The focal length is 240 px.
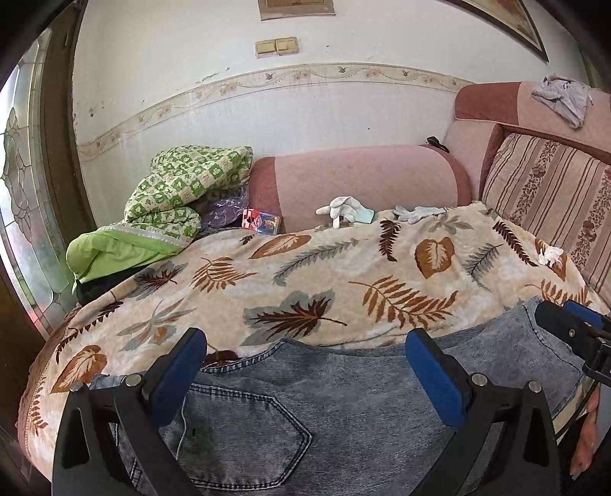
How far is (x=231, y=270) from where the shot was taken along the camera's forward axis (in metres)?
0.498

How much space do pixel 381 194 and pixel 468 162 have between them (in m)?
0.471

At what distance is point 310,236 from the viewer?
0.621m

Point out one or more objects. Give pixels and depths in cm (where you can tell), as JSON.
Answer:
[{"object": "green quilt", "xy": [180, 198], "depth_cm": 58.4}, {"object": "stained-glass door", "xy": [23, 214]}, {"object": "pink sofa", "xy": [367, 179], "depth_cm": 67.3}, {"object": "leaf-print blanket", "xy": [344, 275], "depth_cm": 43.5}, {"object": "striped cushion", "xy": [550, 198]}, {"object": "pants", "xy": [344, 401], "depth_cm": 20.6}]

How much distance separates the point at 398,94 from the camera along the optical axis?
0.771 m

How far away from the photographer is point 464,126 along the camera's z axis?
29.11 inches

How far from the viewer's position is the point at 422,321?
11.58 inches

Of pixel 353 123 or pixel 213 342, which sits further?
pixel 353 123

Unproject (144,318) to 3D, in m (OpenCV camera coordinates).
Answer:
(-0.316, 0.110, 0.376)

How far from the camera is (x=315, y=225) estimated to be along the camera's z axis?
68.5cm

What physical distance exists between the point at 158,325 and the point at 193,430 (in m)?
0.251

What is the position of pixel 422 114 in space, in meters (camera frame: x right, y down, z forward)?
(0.536, -0.679, 0.813)

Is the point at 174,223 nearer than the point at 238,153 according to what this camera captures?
Yes

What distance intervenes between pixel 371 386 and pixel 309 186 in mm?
577

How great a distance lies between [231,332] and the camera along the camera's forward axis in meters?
0.331

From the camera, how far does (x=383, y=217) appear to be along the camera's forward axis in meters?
0.658

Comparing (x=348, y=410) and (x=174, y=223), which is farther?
(x=174, y=223)

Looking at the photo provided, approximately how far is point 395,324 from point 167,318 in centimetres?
37.8
